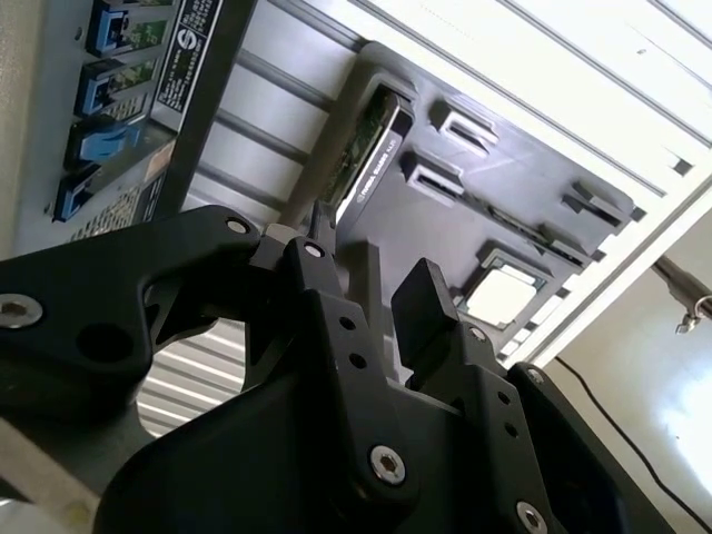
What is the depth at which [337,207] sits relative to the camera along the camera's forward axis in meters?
0.229

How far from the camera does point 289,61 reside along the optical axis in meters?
0.265

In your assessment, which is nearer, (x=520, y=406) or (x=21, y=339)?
(x=21, y=339)

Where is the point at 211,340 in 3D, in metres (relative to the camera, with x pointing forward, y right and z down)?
(0.383, -0.125, 0.065)

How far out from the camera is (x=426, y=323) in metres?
0.134

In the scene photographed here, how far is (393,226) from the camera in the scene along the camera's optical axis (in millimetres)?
315

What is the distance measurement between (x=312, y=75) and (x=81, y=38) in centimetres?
16.4

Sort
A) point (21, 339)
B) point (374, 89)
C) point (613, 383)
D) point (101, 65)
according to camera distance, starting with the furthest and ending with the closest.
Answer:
point (613, 383)
point (374, 89)
point (101, 65)
point (21, 339)

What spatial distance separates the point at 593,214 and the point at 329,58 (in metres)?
0.194

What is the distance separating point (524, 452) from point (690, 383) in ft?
6.690

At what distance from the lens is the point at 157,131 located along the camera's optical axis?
0.836 ft

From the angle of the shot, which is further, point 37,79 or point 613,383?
point 613,383

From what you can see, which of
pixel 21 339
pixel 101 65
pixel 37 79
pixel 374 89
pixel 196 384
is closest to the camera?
pixel 21 339

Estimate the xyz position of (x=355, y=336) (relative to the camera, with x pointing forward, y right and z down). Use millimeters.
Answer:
(85, 0, 13)

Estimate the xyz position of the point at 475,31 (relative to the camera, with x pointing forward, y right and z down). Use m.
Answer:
(0.255, 0.071, -0.137)

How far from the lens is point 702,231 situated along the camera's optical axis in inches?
50.41

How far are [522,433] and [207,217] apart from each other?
0.271ft

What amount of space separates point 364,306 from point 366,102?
11.4cm

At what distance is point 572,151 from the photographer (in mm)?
292

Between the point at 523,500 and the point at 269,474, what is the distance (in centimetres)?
4.0

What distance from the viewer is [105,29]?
12.5 cm

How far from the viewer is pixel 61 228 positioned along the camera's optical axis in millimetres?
165
